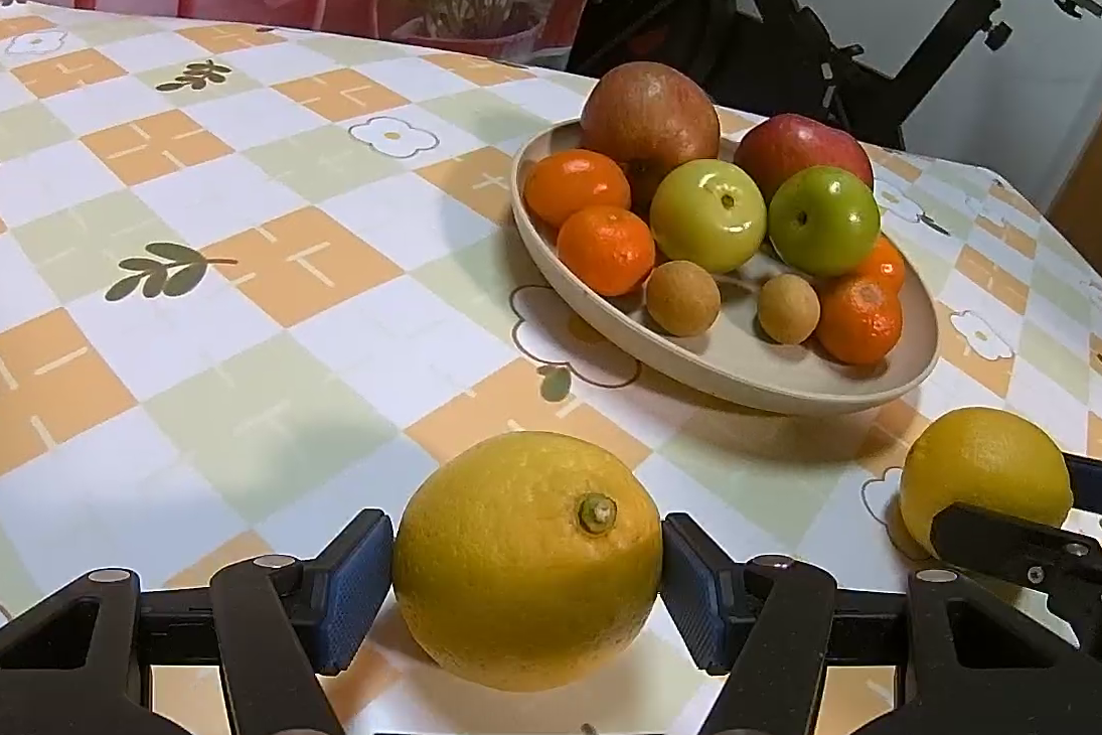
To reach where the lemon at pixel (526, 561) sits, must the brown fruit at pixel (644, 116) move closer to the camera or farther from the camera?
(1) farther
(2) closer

(2) closer

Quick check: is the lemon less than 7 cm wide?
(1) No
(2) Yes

(2) Yes

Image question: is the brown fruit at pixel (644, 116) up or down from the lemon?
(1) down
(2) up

(2) up

